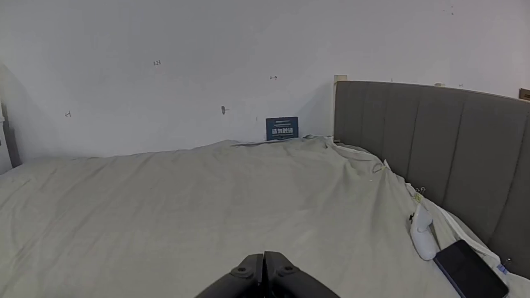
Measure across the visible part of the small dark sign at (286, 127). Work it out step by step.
Actual span ≈ 17.7 cm
Endpoints: (266, 129), (298, 127)
Span in the image = √((298 − 266)² + (129 − 127)²) = 32 px
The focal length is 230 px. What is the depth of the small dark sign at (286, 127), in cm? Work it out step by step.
Depth = focal length × actual span ÷ span in the image = 230 × 17.7 ÷ 32 = 127.2 cm
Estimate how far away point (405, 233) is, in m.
0.423
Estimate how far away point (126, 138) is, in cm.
115.1
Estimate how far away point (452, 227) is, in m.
0.377
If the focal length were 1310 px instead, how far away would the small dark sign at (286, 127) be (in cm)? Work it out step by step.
Depth = focal length × actual span ÷ span in the image = 1310 × 17.7 ÷ 32 = 724.6 cm
